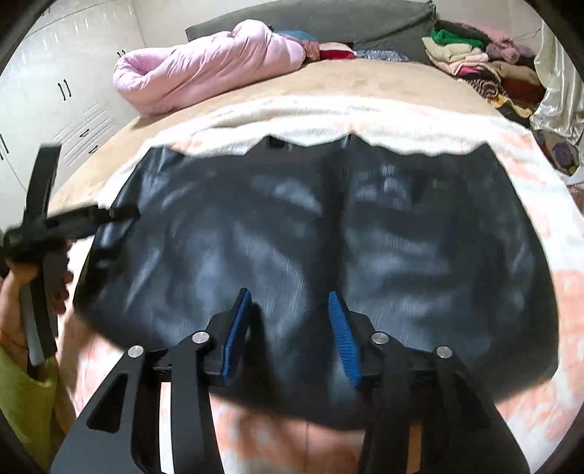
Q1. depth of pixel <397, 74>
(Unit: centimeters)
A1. 69.5

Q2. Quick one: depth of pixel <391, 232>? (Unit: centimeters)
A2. 14.9

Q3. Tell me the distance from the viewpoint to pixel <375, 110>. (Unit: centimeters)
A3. 36.8

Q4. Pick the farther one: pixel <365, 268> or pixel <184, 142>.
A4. pixel <184, 142>

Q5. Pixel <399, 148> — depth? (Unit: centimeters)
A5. 27.1

